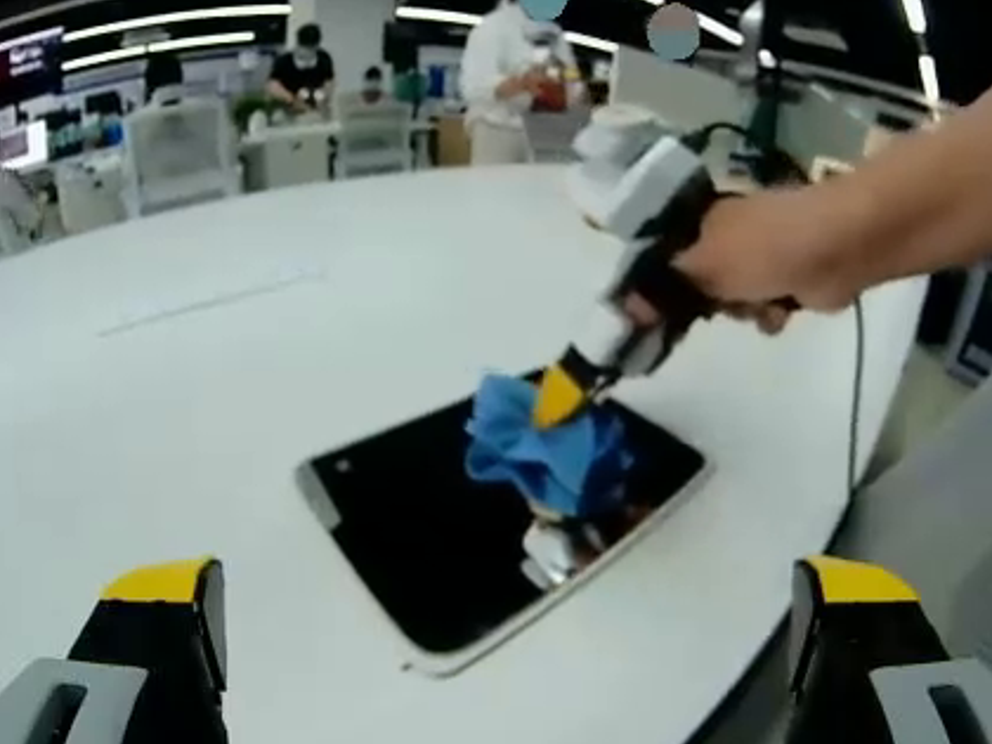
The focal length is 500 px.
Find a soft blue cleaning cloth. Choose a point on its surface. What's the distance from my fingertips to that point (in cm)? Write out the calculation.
Where the fingertips would meet: pixel (488, 536), depth ≈ 12.4 cm
Soft blue cleaning cloth: pixel (570, 468), depth ≈ 27.9 cm
Ahead = object depth - fingertip depth = 27.9 - 12.4 = 15.5 cm
Right of the fingertips ≈ 4.4 cm
Down from the fingertips ≈ 2.1 cm
Straight-line distance = √(ahead² + right² + down²) = √(15.5² + 4.4² + 2.1²) = 16.2 cm
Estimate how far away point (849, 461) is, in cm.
31.7
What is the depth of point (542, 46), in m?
1.499
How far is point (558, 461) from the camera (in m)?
0.285
